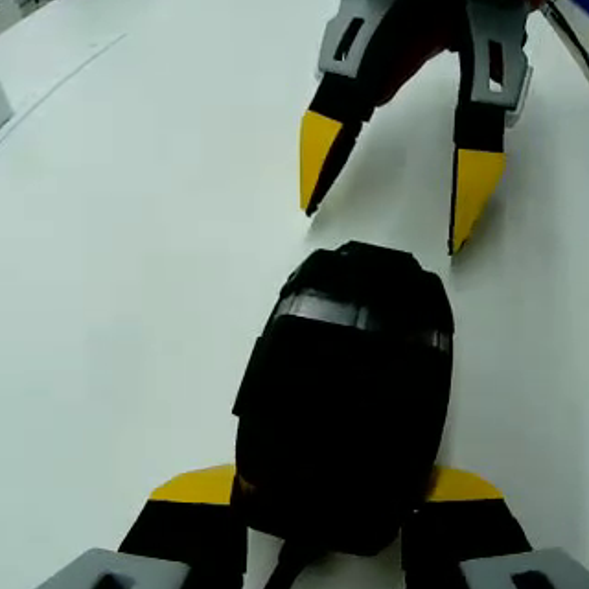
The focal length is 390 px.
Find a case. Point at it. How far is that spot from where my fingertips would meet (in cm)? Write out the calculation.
Where the fingertips would meet: pixel (349, 470), depth ≈ 11.6 cm
Case: pixel (348, 391), depth ≈ 7.8 cm
Ahead = object depth − fingertip depth = 7.8 − 11.6 = -3.8 cm
Right of the fingertips ≈ -0.1 cm
Down from the fingertips ≈ -3.7 cm
Distance = √(ahead² + right² + down²) = √((-3.8)² + (-0.1)² + (-3.7)²) = 5.3 cm
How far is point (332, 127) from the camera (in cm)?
17.8
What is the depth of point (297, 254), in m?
0.192
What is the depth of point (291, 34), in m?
0.342
